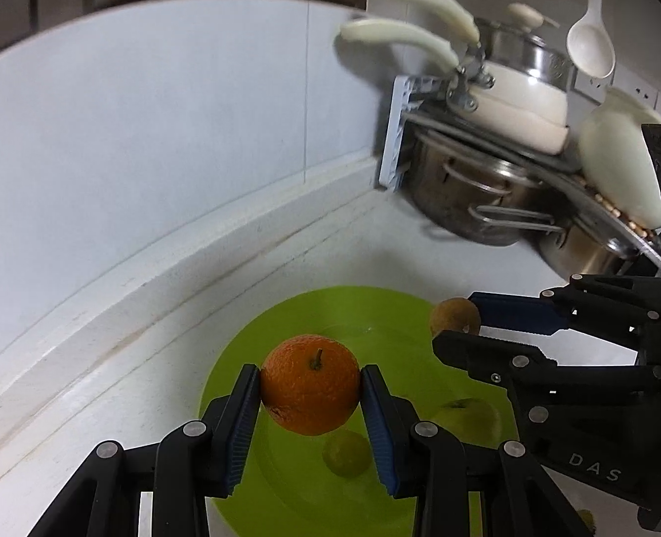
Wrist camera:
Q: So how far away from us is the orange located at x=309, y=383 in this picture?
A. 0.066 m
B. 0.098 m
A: B.
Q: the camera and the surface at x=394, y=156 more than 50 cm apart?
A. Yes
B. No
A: B.
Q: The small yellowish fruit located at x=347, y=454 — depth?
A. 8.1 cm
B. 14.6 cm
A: B.
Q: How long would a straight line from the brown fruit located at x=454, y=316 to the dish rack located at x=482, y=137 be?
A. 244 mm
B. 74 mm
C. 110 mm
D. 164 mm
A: A.
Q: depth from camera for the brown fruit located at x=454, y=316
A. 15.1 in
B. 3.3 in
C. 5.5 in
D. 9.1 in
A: C.
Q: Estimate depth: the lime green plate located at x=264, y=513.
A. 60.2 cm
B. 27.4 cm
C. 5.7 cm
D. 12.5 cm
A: D.
